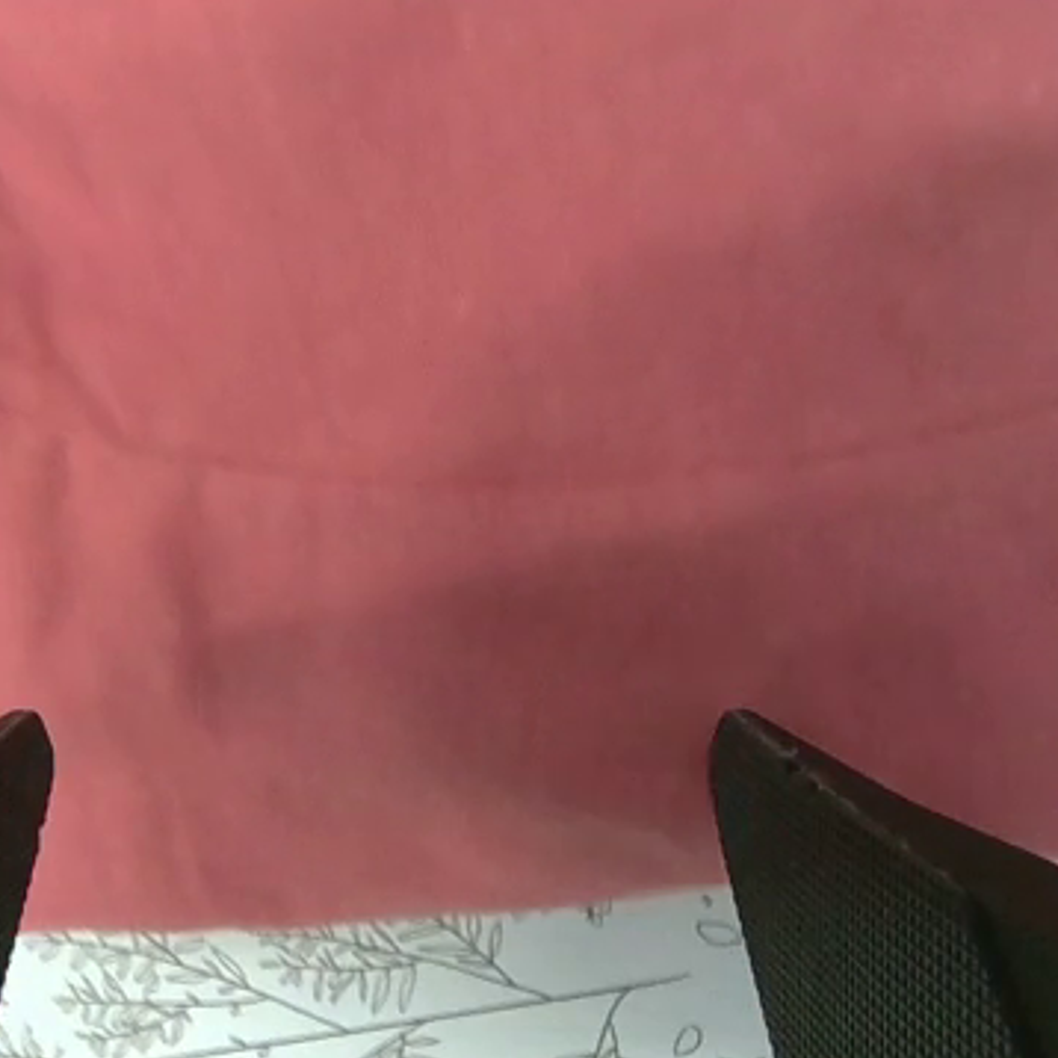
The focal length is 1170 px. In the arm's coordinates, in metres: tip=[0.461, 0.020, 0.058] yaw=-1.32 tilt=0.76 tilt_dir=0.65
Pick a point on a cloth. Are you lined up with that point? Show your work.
Cloth: at (397, 341)
Spot straight below the gripper: (475, 659)
Error right in the picture ≈ -0.014 m
Error up in the picture ≈ 0.051 m
Picture right, in the arm's axes = (cos(yaw), sin(yaw)) = (cos(-1.32), sin(-1.32)) = (0.248, -0.969)
Picture up, in the arm's axes = (-sin(yaw), cos(yaw)) = (0.969, 0.248)
Move = error right × picture right + error up × picture up = -0.014 × (0.248, -0.969) + 0.051 × (0.969, 0.248) = (0.046, 0.026) m
Goal = tip + move = (0.461, 0.020) + (0.046, 0.026) = (0.507, 0.046) m
Distance to move = √(0.046² + 0.026²) = 0.053 m
Lined up (within 0.02 m)? 0.053 ≥ 0.02, so no
